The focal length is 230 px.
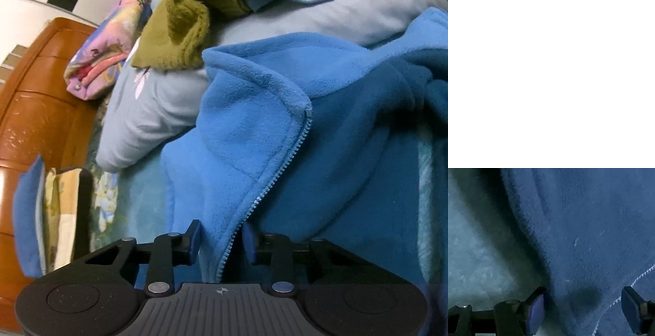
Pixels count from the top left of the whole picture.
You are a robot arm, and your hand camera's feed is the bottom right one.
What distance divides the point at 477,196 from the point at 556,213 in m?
0.056

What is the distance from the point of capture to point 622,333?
0.194 m

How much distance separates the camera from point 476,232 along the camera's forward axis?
0.148 meters

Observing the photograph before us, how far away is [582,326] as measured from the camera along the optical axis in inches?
6.01

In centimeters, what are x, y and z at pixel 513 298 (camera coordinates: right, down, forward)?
(-2.7, 3.3, 15.9)

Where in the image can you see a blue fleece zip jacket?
(600,191)

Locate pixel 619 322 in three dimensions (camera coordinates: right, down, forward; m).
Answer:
(0.058, 0.064, 0.191)

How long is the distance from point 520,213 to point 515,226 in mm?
20

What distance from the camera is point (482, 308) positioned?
14.9 centimetres

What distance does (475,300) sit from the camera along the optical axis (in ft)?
0.482

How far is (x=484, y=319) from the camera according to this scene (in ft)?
0.310

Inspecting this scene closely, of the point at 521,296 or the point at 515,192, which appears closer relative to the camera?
the point at 515,192

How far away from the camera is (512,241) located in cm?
16.0

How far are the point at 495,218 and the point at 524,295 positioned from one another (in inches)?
2.25

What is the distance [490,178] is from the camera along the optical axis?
15.2 cm
